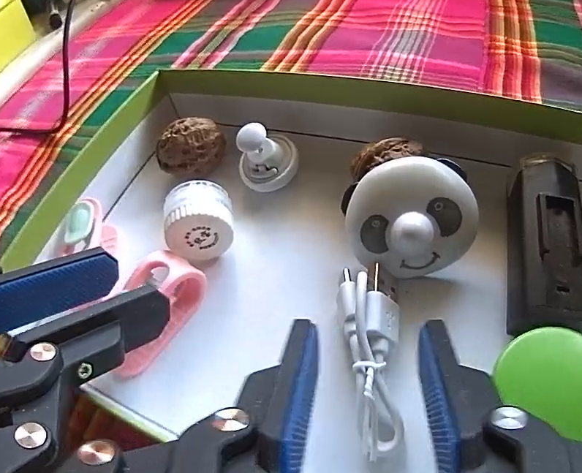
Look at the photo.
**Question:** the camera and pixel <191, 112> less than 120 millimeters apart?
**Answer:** no

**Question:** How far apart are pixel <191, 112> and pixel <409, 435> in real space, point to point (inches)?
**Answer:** around 7.3 inches

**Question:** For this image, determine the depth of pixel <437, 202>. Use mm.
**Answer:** around 137 millimeters

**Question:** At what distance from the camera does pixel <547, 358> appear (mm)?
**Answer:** around 94 millimeters

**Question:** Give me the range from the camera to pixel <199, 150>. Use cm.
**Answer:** around 18.8 centimeters

